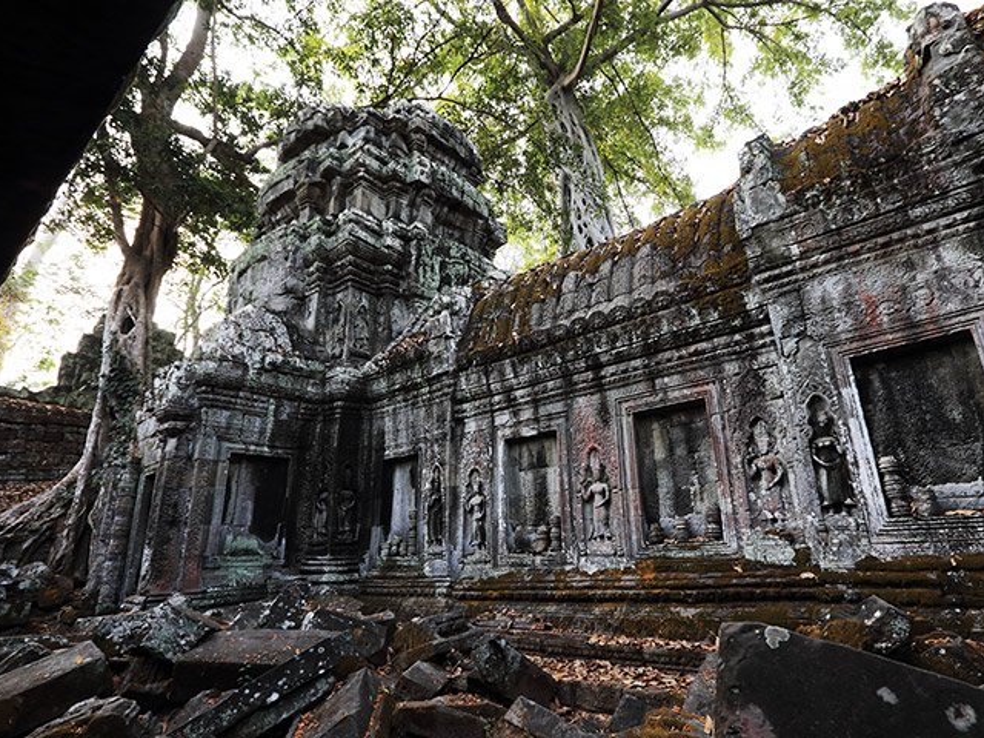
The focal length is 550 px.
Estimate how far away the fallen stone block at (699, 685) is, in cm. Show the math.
Opposite edges: (714, 652), (695, 715)
Actual size ≈ 31.6 cm
Size in the image = sqrt((714 - 695)^2 + (715 - 652)^2) = 66 px
Distance from the camera = focal length * actual size / size in the image = 550 * 31.6 / 66 = 263.3 cm
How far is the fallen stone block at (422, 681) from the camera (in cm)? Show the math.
Opposite edges: (396, 680), (450, 680)
Actual size ≈ 31.7 cm
Size in the image = 450 - 396 = 54 px
Distance from the camera = focal length * actual size / size in the image = 550 * 31.7 / 54 = 322.9 cm
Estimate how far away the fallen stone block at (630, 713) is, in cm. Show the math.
Opposite edges: (640, 696), (612, 732)
Actual size ≈ 23.9 cm
Size in the image = sqrt((640 - 612)^2 + (732 - 696)^2) = 46 px
Distance from the camera = focal length * actual size / size in the image = 550 * 23.9 / 46 = 285.8 cm
